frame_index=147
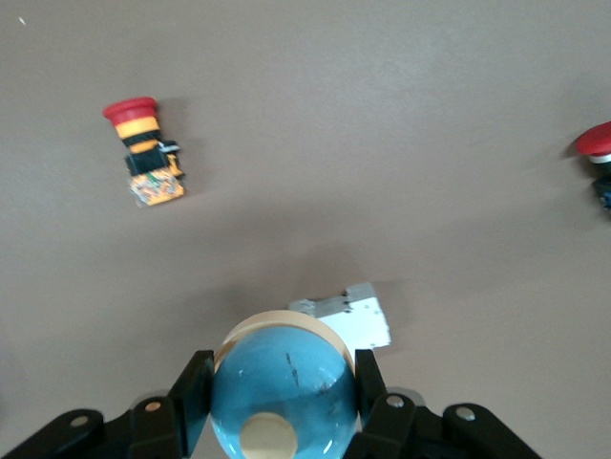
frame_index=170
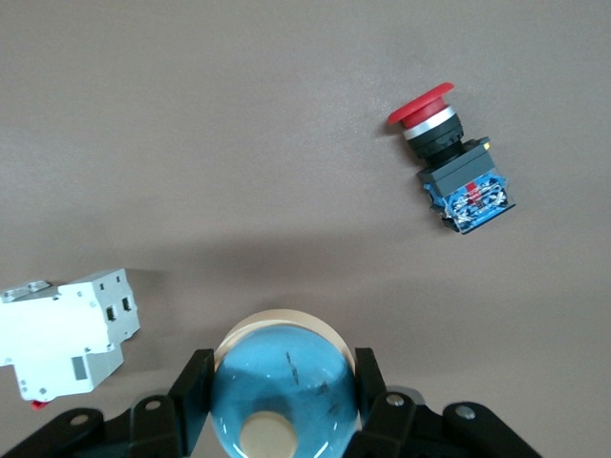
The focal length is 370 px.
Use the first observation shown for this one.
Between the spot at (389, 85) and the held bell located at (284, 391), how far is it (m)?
0.243 metres
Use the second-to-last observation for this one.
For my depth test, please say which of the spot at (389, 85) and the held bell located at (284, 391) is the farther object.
the spot at (389, 85)
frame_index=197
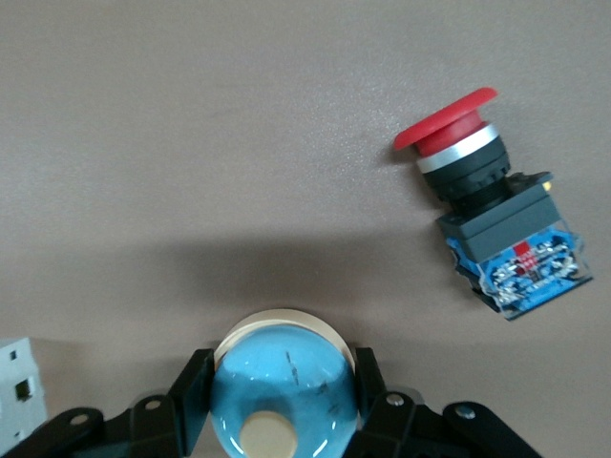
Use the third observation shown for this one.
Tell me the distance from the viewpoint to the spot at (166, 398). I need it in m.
0.115 metres
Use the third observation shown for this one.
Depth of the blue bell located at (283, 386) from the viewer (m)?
0.127 metres
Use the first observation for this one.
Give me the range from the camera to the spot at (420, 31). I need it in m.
0.278 metres
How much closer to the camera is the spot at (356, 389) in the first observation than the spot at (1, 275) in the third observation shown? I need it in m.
0.030 metres
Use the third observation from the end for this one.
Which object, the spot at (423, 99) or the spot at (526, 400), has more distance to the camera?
the spot at (526, 400)
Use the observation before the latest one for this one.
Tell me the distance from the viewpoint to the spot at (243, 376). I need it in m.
0.132 metres
